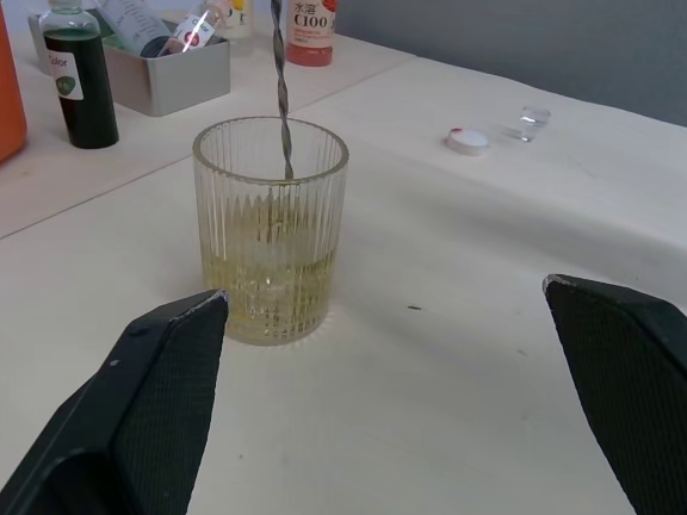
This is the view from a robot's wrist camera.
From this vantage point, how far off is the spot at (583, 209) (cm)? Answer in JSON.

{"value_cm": 39.3}

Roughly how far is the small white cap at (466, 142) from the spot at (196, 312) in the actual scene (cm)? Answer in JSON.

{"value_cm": 41.3}

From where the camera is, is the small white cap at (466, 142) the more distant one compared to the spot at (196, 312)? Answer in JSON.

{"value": true}

